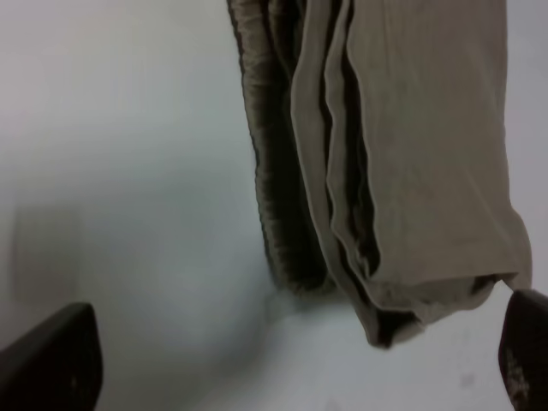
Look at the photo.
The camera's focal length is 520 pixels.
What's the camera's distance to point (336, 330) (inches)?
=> 10.3 inches.
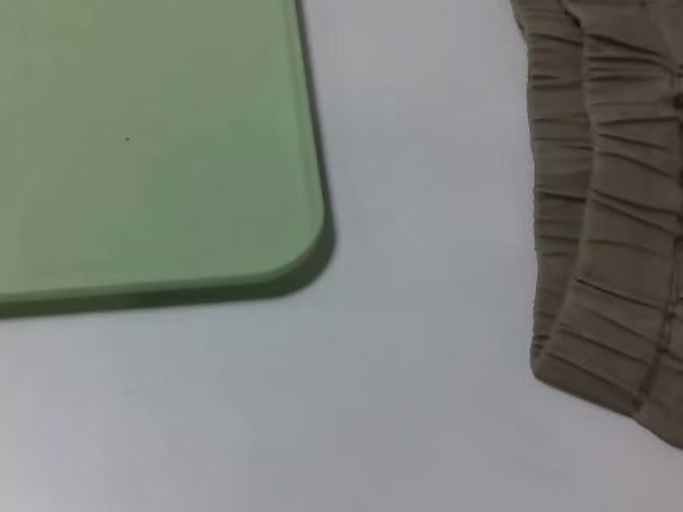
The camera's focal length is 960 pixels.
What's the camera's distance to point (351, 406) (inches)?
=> 14.2 inches.
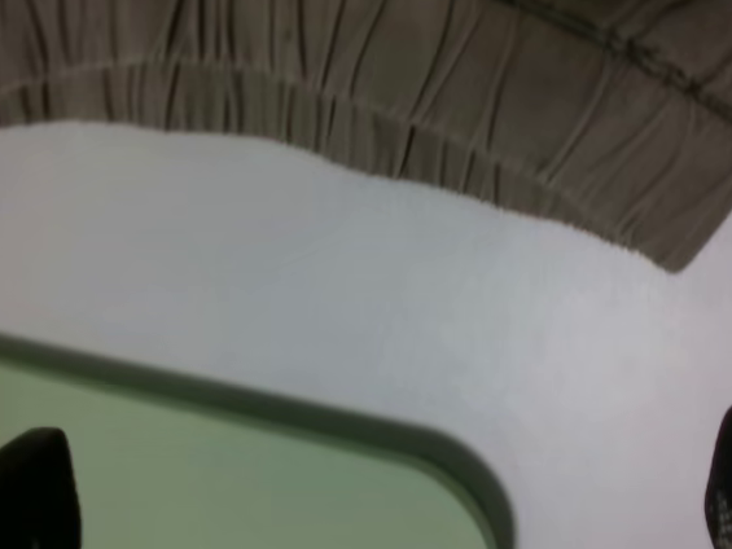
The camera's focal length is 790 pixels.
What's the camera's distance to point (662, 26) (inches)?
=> 7.8 inches.
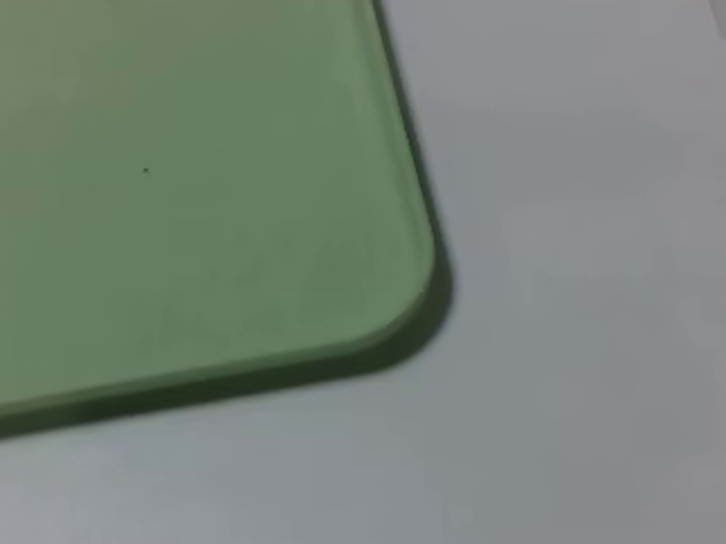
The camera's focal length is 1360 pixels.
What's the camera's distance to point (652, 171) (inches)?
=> 16.6 inches.
